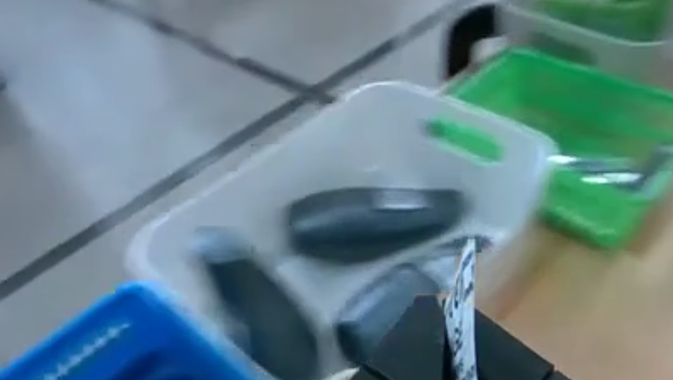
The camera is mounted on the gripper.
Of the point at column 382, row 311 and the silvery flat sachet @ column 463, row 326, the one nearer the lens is the silvery flat sachet @ column 463, row 326.
